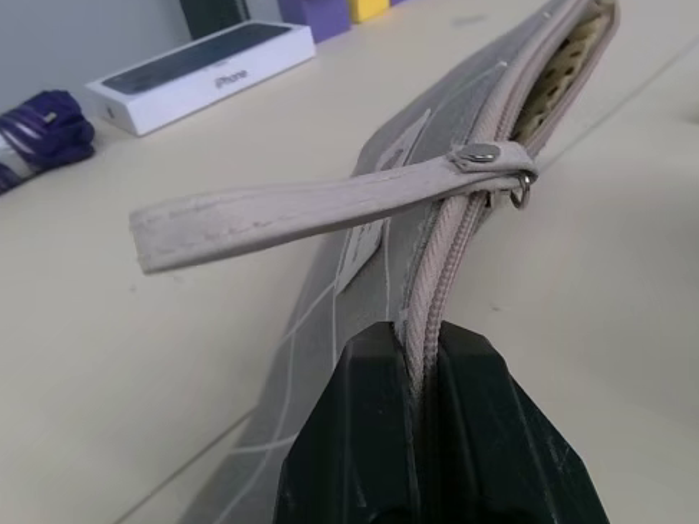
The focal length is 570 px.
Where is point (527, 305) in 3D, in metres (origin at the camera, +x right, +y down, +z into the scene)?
(0.065, 0.016, 0.205)

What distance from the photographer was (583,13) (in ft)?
0.468

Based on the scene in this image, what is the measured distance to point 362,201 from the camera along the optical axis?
9.0 cm

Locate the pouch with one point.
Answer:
[372,233]

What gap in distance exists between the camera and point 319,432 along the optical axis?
0.216 feet

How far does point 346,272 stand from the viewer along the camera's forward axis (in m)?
0.141

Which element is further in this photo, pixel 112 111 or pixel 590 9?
pixel 112 111

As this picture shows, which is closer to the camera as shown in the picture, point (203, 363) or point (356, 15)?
point (203, 363)

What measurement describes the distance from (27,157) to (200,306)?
0.256 m

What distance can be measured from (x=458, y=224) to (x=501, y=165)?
0.013m

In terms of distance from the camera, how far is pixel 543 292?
208mm

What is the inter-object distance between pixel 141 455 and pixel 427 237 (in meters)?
0.141

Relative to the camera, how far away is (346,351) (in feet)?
0.251

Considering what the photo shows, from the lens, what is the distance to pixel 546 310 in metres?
0.200

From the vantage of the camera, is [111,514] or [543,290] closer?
[111,514]

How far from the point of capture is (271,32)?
0.507m

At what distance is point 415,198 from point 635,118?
26.8 centimetres

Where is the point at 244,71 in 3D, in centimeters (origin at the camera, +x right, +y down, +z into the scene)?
(-8.6, -15.8, 47.6)
